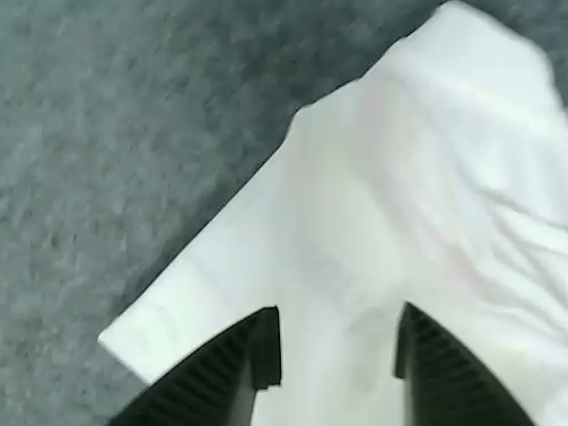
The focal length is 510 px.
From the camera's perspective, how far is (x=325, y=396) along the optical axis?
0.204 meters

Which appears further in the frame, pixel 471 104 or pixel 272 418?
pixel 272 418

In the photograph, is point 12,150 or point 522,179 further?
point 12,150

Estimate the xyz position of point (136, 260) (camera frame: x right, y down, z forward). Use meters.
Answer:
(-0.062, 0.020, 0.218)

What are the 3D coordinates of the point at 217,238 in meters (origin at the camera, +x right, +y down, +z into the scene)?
(-0.028, 0.011, 0.213)

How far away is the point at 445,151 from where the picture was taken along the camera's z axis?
0.186 metres

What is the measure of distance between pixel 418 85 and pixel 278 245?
82 mm

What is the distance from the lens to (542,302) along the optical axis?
17.8 centimetres

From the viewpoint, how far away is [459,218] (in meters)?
0.185

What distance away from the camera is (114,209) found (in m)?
0.218

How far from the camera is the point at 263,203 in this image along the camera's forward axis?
209 mm

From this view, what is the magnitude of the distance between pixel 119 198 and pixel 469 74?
14.6cm

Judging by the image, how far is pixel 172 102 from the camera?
21.3 cm

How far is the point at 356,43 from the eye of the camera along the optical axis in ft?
0.663

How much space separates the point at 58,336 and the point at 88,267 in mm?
34

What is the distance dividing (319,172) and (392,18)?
0.066 m

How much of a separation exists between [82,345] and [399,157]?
0.155 metres

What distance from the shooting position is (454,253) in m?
0.186

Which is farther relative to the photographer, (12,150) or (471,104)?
(12,150)

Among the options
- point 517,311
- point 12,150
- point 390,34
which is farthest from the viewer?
point 12,150

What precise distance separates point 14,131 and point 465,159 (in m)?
0.184

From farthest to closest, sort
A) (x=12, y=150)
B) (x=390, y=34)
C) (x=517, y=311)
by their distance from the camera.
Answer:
(x=12, y=150), (x=390, y=34), (x=517, y=311)

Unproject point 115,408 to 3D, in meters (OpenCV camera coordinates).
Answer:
(-0.073, 0.085, 0.224)
